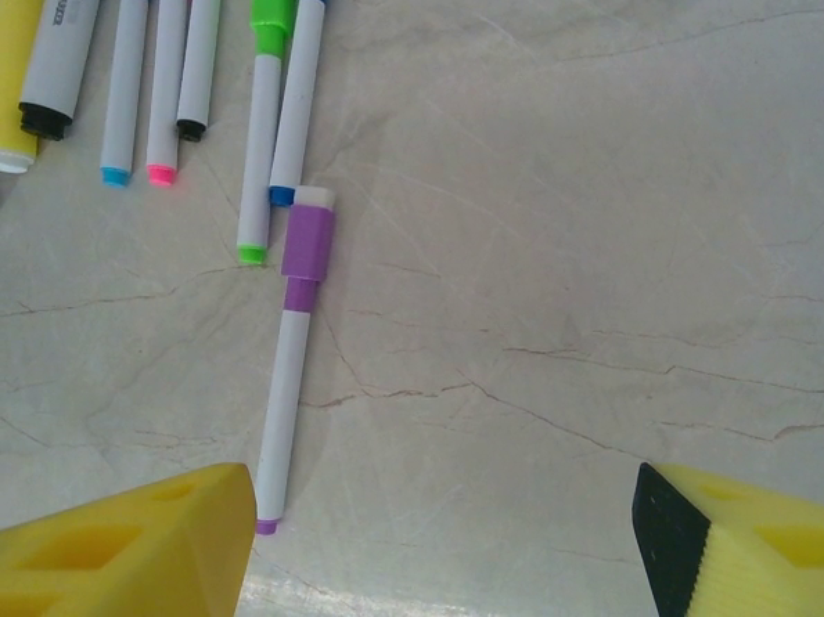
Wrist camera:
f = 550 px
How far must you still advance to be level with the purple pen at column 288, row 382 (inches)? around 3.1 in
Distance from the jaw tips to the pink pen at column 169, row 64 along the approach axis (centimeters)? around 14.2 cm
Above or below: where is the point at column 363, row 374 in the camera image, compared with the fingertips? above
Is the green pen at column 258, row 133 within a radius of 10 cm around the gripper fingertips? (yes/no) no
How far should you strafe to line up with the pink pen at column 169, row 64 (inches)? left: 3.9 in
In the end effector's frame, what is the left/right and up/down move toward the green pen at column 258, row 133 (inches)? left: 2.5 in and up: 1.5 in
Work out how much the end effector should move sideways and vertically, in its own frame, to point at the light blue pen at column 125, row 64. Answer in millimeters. left: 117 mm and up: 58 mm
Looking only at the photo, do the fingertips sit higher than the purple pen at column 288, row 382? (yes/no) no
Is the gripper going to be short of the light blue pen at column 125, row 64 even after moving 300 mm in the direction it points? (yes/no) no
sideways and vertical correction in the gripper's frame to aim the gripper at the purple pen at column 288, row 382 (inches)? left: 2.0 in and down: 1.4 in
